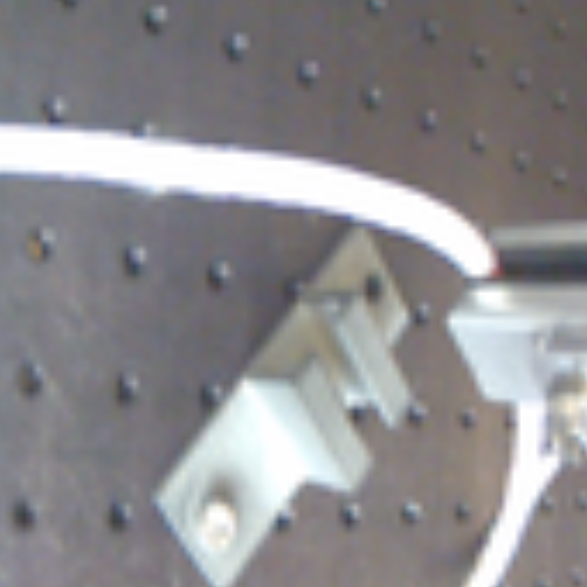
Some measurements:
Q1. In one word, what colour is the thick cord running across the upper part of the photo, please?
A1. White

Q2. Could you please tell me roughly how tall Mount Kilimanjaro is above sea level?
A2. About 5,895 metres

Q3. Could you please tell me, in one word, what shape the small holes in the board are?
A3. Round

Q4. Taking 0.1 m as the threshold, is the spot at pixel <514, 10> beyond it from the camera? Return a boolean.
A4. True

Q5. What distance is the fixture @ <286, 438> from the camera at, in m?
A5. 0.203 m

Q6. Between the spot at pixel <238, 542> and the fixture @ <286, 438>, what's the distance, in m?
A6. 0.026 m

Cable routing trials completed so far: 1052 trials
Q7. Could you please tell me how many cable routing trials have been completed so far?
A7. 1052 trials

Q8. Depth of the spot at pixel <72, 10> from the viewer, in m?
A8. 0.178 m

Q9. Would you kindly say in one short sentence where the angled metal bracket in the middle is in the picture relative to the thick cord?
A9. The metal bracket is below the thick cord.

